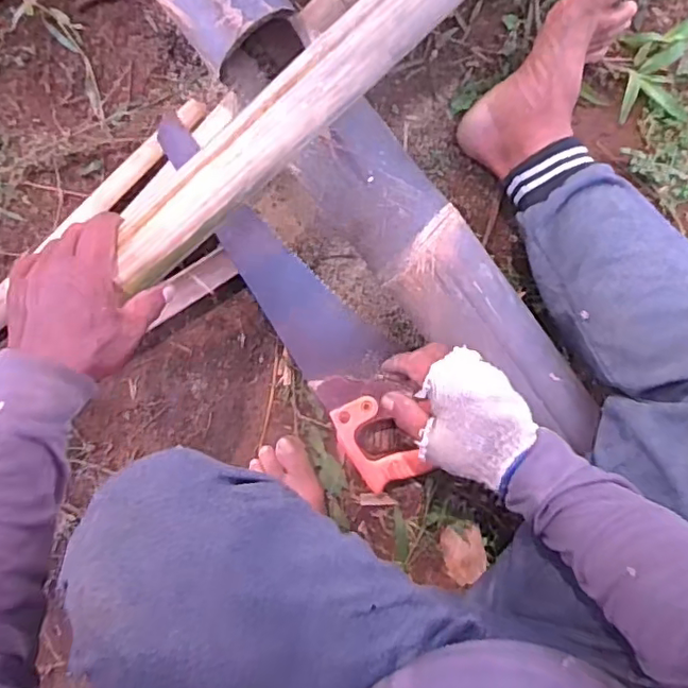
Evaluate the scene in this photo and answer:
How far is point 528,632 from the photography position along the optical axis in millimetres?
459

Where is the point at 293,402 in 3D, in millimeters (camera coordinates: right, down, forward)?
(-57, 67, 697)

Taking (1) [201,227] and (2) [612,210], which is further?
(2) [612,210]

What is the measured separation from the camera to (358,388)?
2.175 ft

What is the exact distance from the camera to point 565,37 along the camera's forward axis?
1.990ft

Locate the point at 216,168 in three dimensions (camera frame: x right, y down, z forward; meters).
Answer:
(-0.098, -0.135, 0.471)

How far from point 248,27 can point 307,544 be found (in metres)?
0.45

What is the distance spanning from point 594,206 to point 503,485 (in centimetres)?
28.7

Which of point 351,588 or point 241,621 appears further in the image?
point 351,588

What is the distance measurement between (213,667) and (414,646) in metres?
0.17

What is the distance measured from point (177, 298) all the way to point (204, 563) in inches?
16.64

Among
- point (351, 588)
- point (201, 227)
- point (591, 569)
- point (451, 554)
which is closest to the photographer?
point (351, 588)

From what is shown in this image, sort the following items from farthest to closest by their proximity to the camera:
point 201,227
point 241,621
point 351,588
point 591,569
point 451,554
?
point 451,554
point 201,227
point 591,569
point 351,588
point 241,621

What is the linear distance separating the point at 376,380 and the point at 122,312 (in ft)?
0.95

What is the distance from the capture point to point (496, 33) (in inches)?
27.30

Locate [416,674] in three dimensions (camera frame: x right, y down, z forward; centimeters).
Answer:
(4.5, 20.4, 37.8)

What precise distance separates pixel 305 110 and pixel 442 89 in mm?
295

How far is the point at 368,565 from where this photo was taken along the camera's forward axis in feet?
1.36

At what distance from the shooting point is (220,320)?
0.71 meters

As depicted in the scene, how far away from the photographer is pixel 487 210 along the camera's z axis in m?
0.69

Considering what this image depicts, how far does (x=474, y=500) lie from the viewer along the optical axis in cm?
69.2

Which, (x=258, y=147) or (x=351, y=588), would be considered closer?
(x=351, y=588)

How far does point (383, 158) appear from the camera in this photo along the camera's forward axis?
56.3cm
